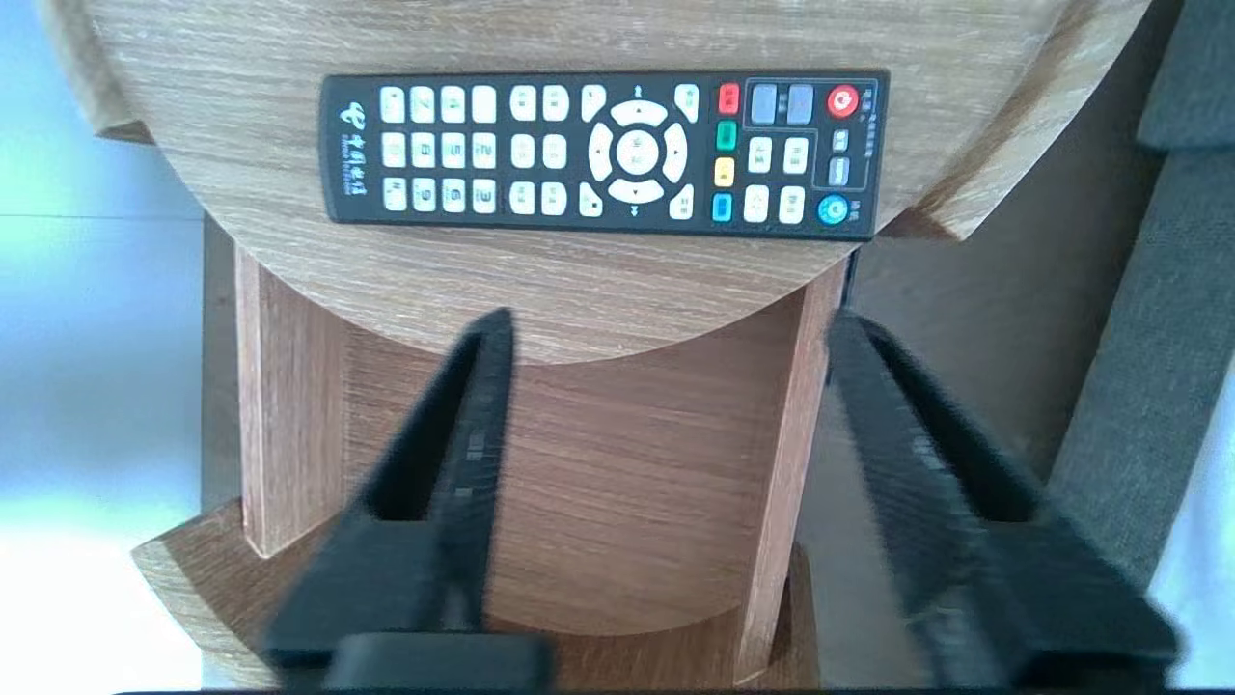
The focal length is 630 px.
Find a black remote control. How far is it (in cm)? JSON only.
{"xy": [667, 152], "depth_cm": 19.2}
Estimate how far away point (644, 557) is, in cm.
34.7
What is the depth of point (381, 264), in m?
0.24
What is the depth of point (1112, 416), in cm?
54.8
